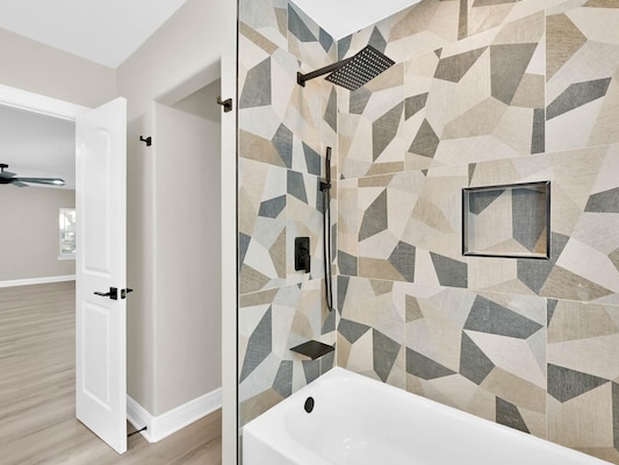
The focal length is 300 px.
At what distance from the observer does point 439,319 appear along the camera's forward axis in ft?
5.27

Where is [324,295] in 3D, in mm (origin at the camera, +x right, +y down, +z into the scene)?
(96, 406, 1947)

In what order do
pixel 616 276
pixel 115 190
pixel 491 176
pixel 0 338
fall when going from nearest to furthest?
pixel 616 276, pixel 491 176, pixel 115 190, pixel 0 338

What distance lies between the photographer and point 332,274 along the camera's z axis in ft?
6.60

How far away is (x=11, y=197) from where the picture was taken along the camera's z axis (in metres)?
6.64

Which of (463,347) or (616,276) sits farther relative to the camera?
(463,347)

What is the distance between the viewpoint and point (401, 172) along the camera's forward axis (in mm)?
1727

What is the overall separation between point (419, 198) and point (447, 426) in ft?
3.77

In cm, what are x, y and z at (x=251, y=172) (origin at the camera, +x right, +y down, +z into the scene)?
(-29, -30, 152)

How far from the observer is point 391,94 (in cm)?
177

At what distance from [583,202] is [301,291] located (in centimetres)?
138

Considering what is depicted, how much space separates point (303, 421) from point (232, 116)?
159 cm

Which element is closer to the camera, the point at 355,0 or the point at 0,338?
the point at 355,0

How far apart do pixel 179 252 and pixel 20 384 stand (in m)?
1.98

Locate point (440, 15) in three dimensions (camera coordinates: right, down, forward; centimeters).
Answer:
(69, -114, 160)

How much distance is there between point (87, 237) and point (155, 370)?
1007 millimetres

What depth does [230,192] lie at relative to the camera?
1.49 m

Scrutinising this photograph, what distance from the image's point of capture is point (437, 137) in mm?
1611

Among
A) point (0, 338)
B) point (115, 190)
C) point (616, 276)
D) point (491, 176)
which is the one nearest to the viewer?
point (616, 276)

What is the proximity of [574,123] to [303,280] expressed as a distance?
4.81ft

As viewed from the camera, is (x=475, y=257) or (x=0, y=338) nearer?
(x=475, y=257)

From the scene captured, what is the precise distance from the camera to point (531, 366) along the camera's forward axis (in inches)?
54.1

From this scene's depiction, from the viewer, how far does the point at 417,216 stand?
1.67 metres
